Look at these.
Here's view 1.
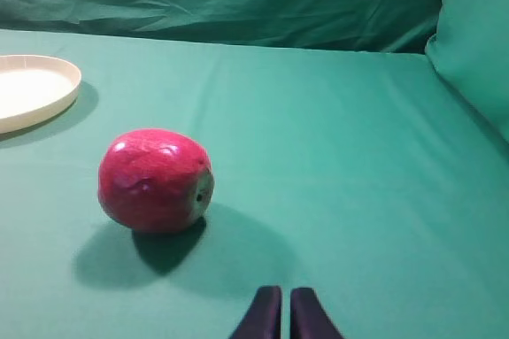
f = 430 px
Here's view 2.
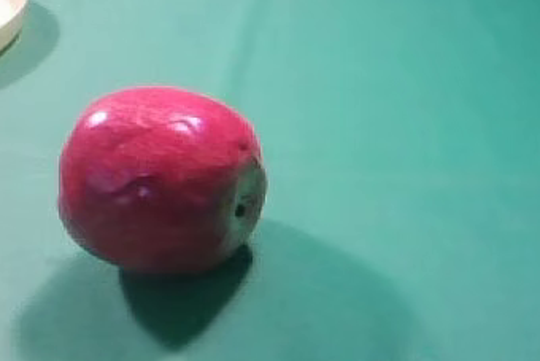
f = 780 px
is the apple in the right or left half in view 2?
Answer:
Left
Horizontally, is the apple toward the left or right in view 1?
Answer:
Left
